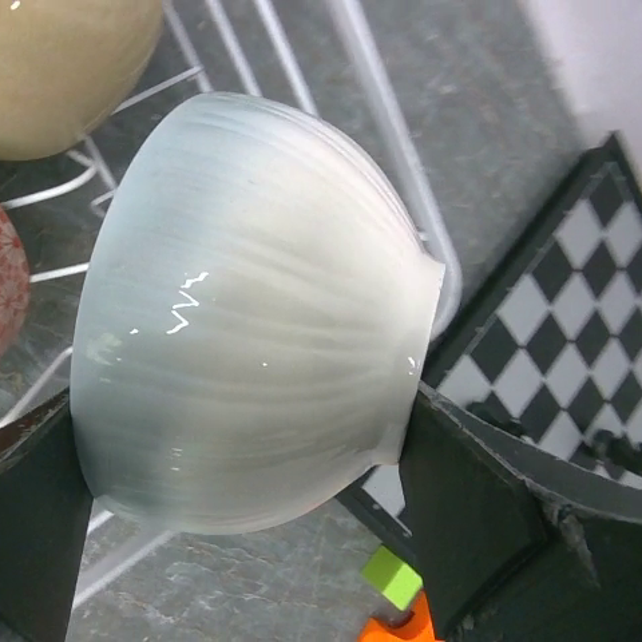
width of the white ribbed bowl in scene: 7 centimetres
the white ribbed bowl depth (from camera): 11 centimetres
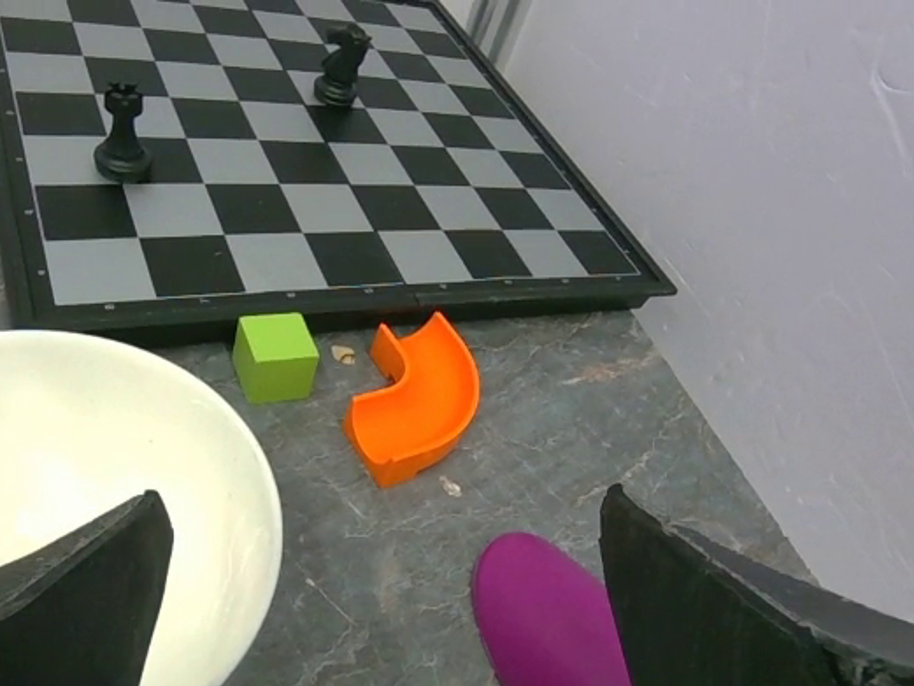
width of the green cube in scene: 3 centimetres
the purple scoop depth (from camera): 23 centimetres
